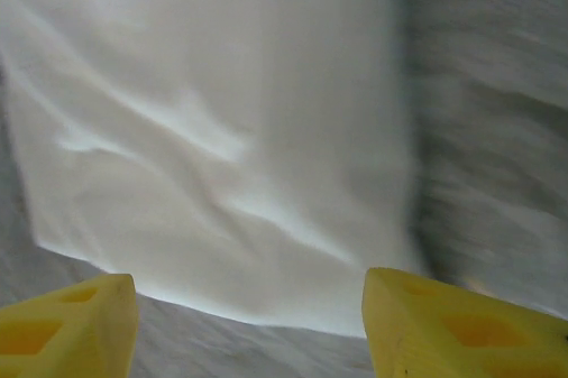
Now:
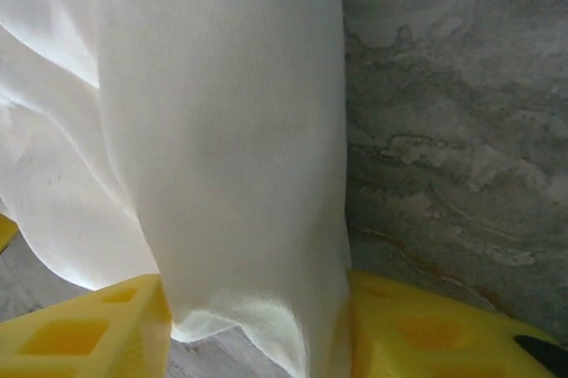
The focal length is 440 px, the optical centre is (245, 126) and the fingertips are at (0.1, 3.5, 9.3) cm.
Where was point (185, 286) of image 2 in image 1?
[273, 295]
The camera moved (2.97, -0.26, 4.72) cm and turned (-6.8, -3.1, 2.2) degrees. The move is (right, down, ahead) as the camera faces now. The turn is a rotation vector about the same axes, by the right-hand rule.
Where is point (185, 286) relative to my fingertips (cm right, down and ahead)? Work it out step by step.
Same point in image 1: (273, 295)
Lens distortion: small
Corrected for the turn = (273, 295) rotated by (6.8, 3.1, -2.2) degrees = (301, 237)
Disparity in x = 301 − 185 = 116 px
Pixels from centre = 301 − 245 = 56 px
Depth = (focal length × move right − pixels from centre × move ahead) / disparity = (440 × 2.97 − 56 × 4.72) / 116 = (1306.8 − 264.32) / 116 = 1042.48 / 116 = 9.0 cm
Right of the camera = (x − centre x) × depth / focal length = (185 − 245) × 9.0 / 440 = -1.2 cm
Down from the camera = (y − centre y) × depth / focal length = (286 − 126) × 9.0 / 440 = 3.3 cm
Offset = (right, down, depth) − fingertips = (-1.2, 3.3, 9.0) − (0.1, 3.5, 9.3) = (-1.3, -0.2, -0.3) cm
Is that point where the fingertips would close? yes
